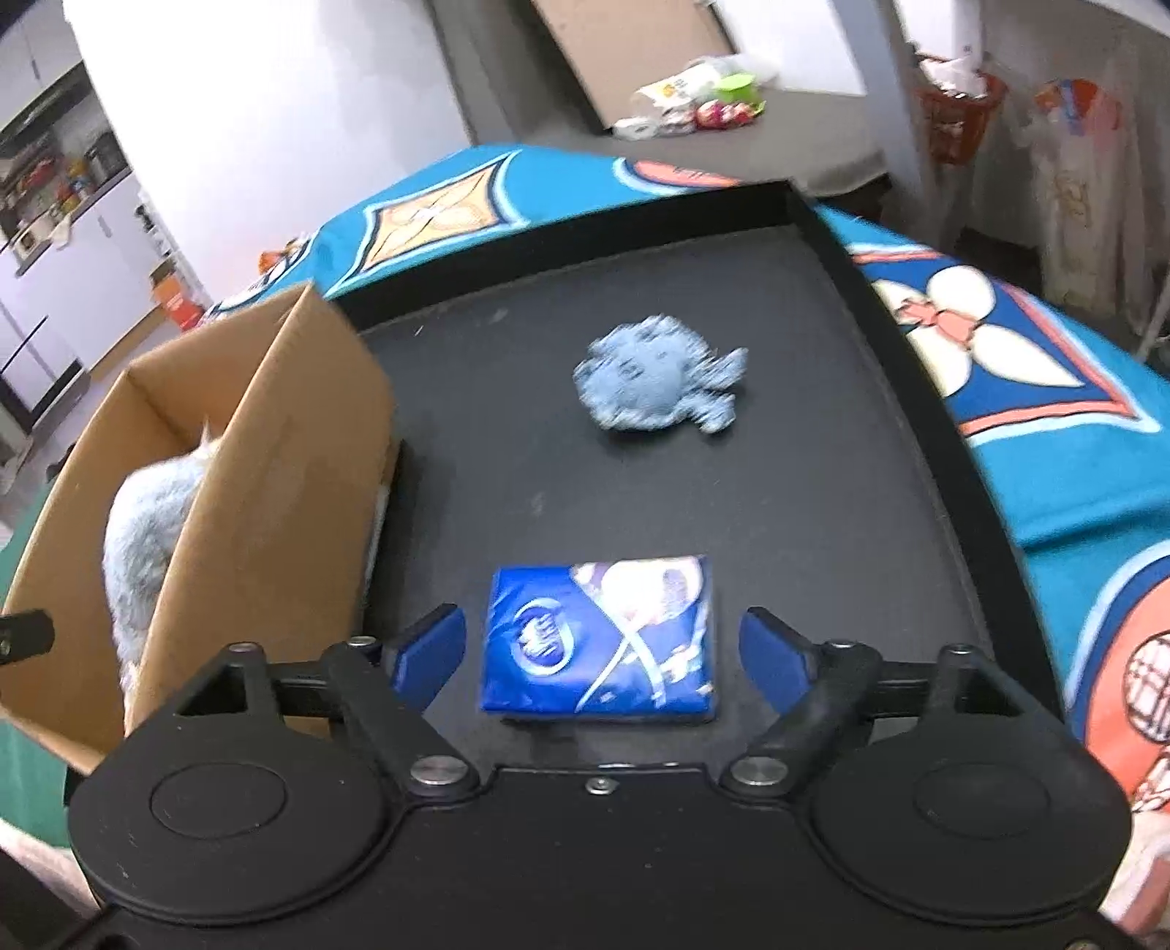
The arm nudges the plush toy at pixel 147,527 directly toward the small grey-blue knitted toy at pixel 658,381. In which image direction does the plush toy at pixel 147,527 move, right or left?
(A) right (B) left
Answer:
(A)
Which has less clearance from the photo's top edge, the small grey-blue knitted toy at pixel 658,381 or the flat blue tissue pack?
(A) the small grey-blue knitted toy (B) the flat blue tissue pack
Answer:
(A)
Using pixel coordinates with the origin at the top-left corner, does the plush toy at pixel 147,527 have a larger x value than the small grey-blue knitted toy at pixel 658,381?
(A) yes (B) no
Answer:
(B)
